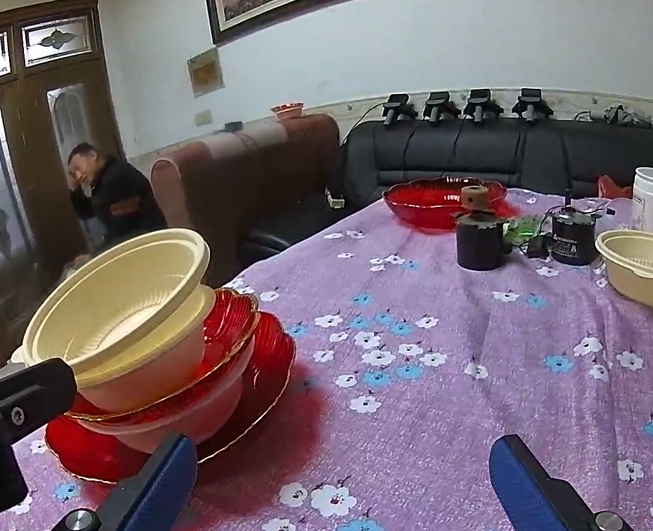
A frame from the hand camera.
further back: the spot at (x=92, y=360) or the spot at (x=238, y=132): the spot at (x=238, y=132)
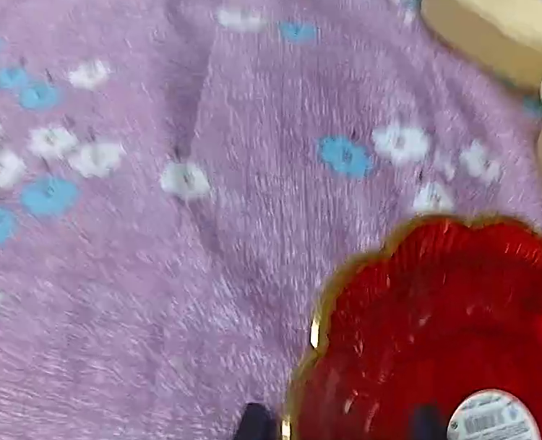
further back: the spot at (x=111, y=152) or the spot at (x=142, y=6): the spot at (x=142, y=6)
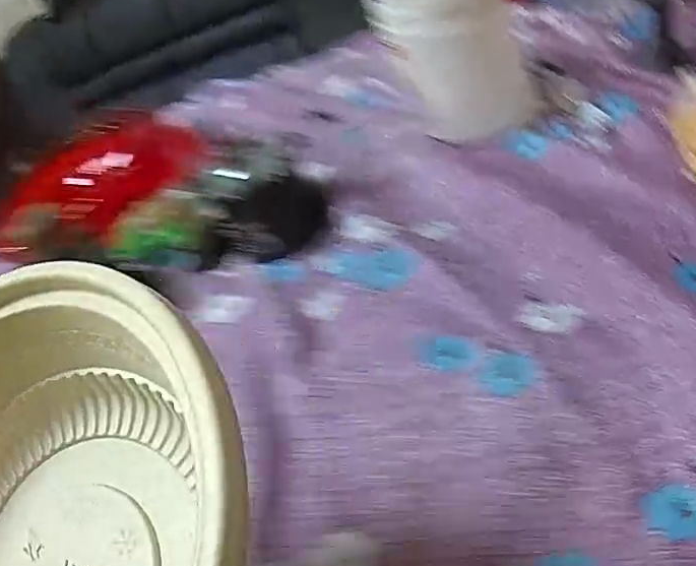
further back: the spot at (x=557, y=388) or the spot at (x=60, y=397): the spot at (x=557, y=388)
